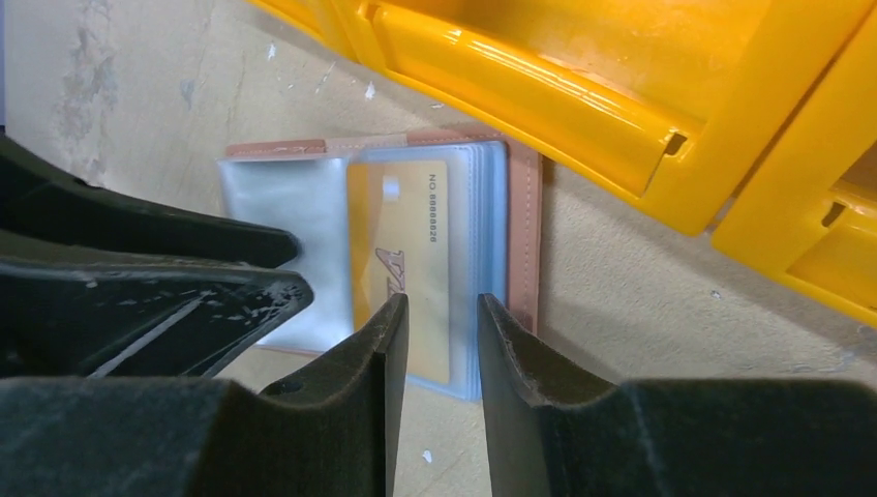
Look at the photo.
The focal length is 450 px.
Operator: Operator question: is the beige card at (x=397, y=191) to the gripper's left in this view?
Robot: yes
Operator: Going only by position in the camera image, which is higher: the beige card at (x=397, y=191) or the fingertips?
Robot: the beige card at (x=397, y=191)
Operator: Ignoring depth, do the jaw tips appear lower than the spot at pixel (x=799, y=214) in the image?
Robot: yes
